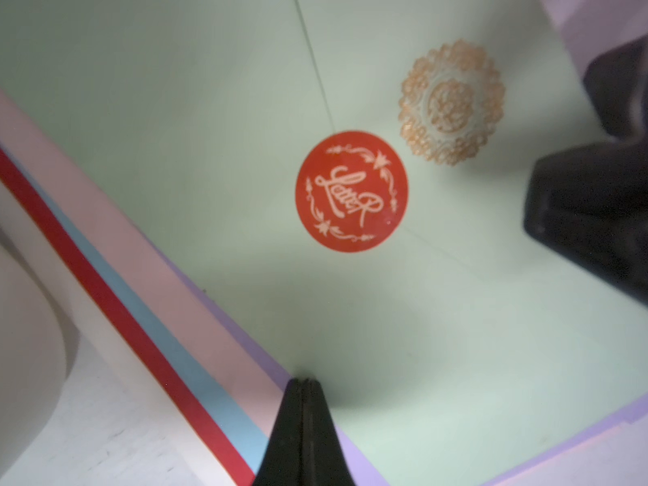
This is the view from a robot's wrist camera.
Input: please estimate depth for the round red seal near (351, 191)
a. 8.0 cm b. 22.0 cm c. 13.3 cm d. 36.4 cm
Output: a
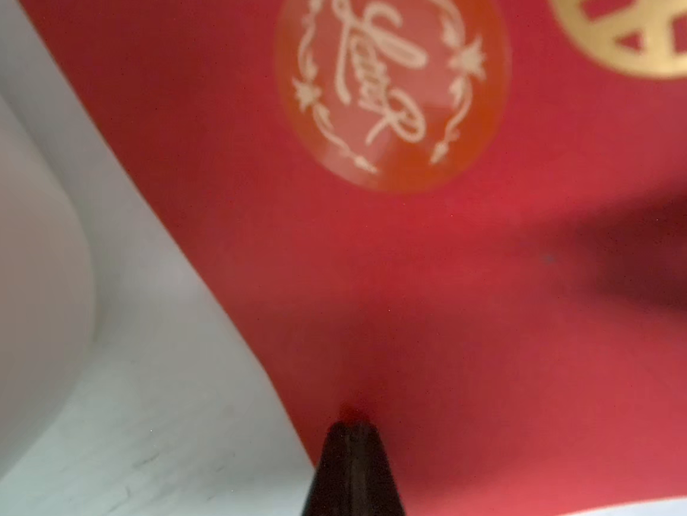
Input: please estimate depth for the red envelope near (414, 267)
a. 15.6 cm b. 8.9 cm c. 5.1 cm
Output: b
